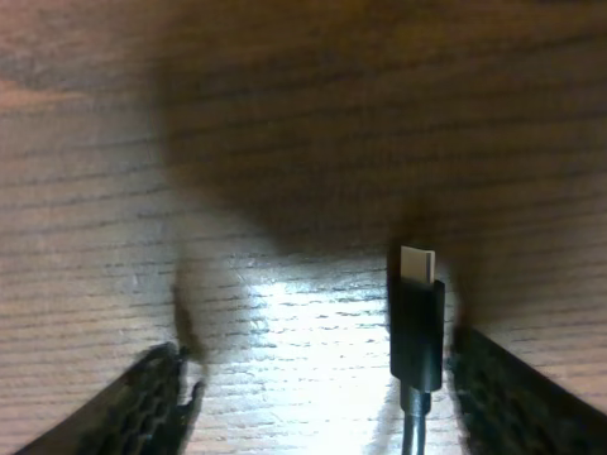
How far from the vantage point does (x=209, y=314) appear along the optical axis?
97 mm

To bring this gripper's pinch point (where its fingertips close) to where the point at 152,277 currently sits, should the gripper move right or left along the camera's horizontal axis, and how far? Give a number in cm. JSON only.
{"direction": "left", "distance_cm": 3.5}

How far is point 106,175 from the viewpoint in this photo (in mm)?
86

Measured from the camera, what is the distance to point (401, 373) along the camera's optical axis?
8.8 cm

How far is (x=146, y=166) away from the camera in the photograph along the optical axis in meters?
0.084

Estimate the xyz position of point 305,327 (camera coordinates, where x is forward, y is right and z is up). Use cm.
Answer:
(9.7, 0.0, -2.4)

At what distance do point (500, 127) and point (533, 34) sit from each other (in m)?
0.016

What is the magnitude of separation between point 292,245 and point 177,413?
0.048m

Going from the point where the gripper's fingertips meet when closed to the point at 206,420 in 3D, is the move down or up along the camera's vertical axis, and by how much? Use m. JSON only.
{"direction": "down", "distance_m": 0.018}

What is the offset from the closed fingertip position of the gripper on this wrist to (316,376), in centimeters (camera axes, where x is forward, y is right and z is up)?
(0.7, 0.3, -0.3)

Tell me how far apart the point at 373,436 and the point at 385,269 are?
1.97 inches

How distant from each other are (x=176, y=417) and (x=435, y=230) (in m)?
0.072

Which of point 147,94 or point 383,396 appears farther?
point 383,396

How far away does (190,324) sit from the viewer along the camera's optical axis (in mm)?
99

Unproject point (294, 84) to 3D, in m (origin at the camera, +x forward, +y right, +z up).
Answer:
(0.076, -0.002, 0.027)

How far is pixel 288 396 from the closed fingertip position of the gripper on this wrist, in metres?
0.014

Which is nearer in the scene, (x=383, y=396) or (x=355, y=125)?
(x=355, y=125)

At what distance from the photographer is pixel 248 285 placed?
93 millimetres

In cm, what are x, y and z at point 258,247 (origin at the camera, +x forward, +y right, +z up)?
(8.9, -1.0, -0.4)

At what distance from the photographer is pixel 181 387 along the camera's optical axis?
9.8cm

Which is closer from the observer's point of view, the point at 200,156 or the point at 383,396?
the point at 200,156

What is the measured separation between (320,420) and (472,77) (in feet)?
0.292

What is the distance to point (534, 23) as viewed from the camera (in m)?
0.069

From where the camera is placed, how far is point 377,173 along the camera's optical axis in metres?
0.081

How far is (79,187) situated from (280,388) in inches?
2.64
